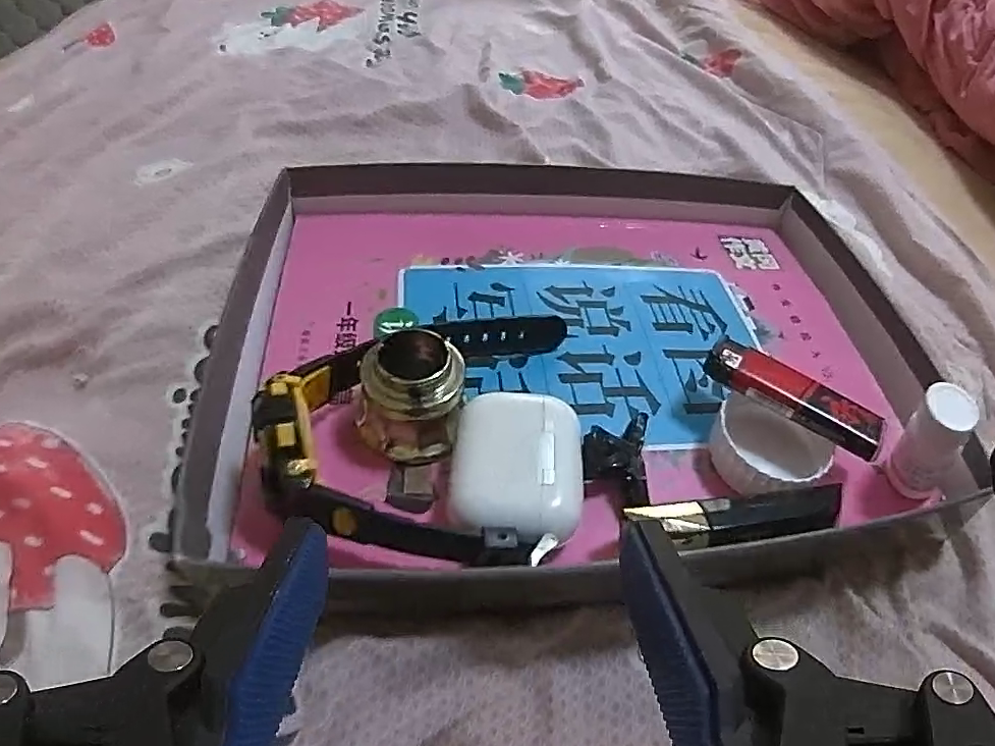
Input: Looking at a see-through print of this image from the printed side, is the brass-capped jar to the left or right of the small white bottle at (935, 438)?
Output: left
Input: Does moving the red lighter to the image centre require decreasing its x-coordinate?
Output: yes
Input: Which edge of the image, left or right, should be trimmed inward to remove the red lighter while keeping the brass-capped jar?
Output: right
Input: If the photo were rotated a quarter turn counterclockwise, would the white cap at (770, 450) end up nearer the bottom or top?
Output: top
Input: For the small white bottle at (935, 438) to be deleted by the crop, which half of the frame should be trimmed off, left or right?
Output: right
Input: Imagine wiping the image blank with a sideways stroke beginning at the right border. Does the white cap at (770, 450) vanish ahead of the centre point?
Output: yes
